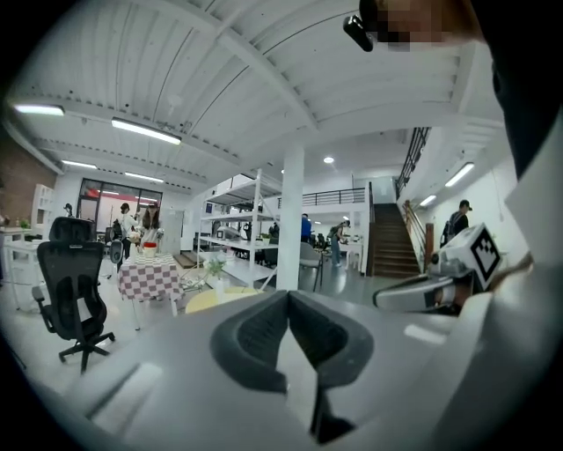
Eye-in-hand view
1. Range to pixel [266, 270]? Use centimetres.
200.8 centimetres
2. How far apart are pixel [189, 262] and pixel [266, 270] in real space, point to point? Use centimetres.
321.0 centimetres
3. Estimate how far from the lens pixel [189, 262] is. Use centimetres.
359.2 centimetres
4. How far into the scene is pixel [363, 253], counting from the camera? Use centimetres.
300.3 centimetres
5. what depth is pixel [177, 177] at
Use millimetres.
3416 millimetres
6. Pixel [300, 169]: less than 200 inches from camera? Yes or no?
yes
